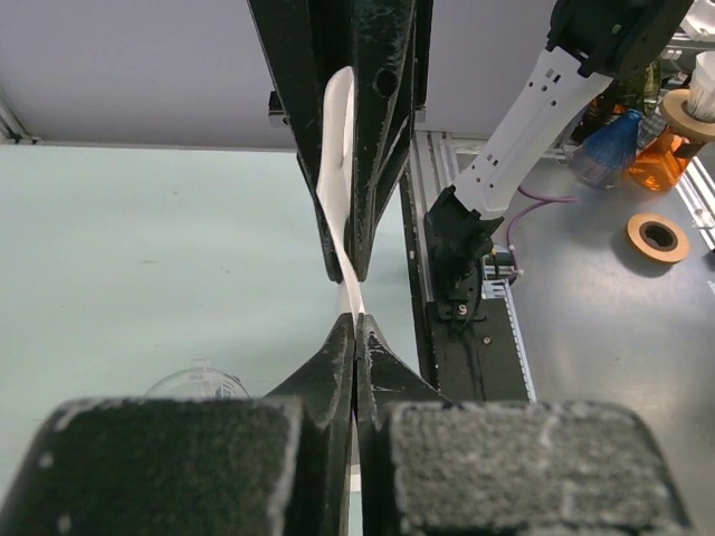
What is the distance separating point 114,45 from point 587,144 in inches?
32.83

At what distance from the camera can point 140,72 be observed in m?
0.731

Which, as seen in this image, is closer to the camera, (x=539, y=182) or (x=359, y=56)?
(x=359, y=56)

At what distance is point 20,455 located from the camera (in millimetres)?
491

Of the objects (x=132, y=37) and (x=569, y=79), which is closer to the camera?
(x=569, y=79)

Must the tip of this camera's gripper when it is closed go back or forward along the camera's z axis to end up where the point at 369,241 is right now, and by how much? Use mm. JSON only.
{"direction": "forward", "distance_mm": 38}

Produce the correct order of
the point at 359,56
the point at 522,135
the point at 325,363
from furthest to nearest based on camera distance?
the point at 522,135 > the point at 359,56 > the point at 325,363

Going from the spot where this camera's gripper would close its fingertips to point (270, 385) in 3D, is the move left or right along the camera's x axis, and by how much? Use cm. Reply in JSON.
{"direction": "left", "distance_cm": 11.4}

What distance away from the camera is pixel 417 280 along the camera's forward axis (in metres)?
0.664

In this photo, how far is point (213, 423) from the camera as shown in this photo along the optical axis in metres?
0.033

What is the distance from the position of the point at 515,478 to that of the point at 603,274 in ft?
2.503

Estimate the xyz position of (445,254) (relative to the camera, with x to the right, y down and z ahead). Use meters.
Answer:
(0.121, -0.025, 0.632)

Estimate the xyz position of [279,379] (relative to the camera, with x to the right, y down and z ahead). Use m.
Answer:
(-0.105, 0.139, 0.563)

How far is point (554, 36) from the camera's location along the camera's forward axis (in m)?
0.420

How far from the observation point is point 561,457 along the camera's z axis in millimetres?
31

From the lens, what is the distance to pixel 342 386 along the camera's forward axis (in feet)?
0.286

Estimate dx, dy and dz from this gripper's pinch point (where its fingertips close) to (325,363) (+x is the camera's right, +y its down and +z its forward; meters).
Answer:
(-0.006, 0.003, -0.050)

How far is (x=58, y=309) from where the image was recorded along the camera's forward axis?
0.594m

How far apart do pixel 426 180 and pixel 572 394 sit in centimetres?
42.0

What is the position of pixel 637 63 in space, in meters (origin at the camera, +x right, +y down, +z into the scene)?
(0.254, -0.192, 0.398)

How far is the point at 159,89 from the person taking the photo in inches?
29.90

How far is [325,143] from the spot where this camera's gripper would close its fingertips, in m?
0.067

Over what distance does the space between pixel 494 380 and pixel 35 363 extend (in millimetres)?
593

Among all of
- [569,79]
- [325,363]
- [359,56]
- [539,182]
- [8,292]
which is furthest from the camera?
[539,182]

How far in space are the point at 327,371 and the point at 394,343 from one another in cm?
51.9

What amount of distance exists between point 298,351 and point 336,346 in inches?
19.23

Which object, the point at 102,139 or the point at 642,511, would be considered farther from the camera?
the point at 102,139
